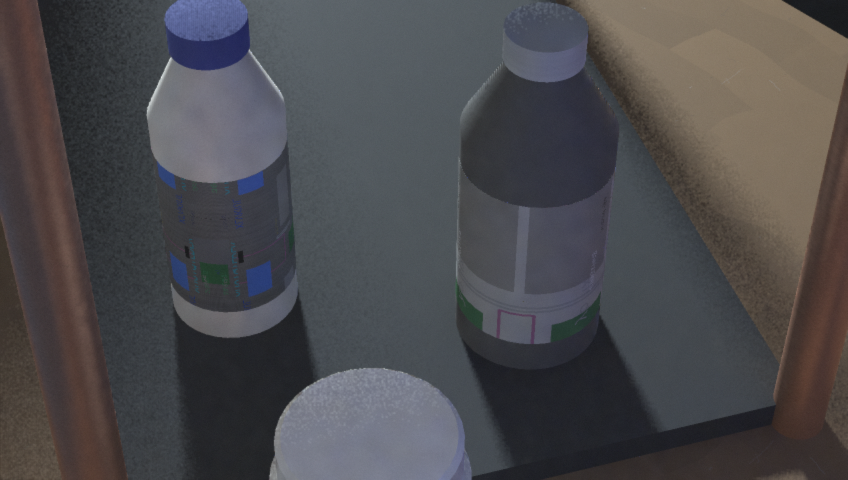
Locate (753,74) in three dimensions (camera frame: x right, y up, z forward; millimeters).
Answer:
(165, 83, 823)

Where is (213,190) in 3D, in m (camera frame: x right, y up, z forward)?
(-0.079, 0.019, 0.619)

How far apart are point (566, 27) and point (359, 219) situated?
177 millimetres

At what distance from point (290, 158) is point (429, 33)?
0.116 metres

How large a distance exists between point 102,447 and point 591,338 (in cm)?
22.0

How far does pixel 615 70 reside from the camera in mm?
825

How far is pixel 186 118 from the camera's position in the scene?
60.4 centimetres

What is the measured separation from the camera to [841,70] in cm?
82.6

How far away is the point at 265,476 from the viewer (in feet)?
2.041

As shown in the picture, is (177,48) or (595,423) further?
(595,423)

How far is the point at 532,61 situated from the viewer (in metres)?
0.576

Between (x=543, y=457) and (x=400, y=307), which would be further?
(x=400, y=307)

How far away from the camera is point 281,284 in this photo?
66.9 centimetres

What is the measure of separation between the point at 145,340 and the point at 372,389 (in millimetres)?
184

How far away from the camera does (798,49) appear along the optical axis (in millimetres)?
839

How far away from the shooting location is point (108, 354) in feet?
2.190

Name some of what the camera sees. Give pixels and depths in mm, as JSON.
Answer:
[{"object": "bottle", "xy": [534, 196], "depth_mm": 599}]

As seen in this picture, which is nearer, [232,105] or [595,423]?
[232,105]
